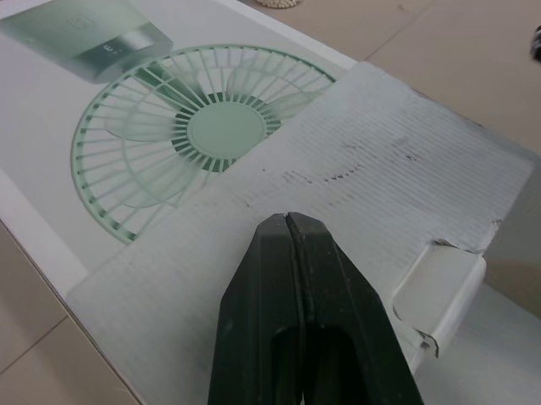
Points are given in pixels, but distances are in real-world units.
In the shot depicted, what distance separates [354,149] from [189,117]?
64 millimetres

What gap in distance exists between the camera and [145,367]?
0.262 feet

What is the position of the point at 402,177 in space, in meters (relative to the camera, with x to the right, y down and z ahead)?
(0.047, -0.009, 0.118)

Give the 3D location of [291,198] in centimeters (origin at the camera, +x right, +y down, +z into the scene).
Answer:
(0.7, -0.1, 11.2)

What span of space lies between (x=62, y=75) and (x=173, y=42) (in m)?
0.050

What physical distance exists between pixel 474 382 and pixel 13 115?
0.751 ft

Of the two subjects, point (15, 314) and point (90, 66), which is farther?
point (15, 314)

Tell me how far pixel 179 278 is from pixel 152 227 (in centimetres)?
1.9

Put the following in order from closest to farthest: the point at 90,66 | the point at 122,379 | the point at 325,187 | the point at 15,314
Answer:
1. the point at 122,379
2. the point at 325,187
3. the point at 90,66
4. the point at 15,314

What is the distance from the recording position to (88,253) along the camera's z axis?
0.096 m

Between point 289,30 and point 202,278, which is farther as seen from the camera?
point 289,30

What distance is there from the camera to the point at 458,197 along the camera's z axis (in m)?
0.113

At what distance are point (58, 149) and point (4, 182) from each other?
0.019 metres

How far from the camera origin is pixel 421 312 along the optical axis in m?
0.091

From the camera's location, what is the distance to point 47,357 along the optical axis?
0.163m

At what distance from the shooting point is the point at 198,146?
123 mm

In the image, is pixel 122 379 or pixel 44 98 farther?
pixel 44 98

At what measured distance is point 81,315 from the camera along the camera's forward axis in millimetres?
87

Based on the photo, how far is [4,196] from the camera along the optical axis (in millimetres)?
106

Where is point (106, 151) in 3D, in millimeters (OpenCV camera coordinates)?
(-58, -18, 118)

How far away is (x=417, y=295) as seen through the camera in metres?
0.094

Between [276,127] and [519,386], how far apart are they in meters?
0.164

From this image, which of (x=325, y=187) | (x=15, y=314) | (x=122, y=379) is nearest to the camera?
(x=122, y=379)
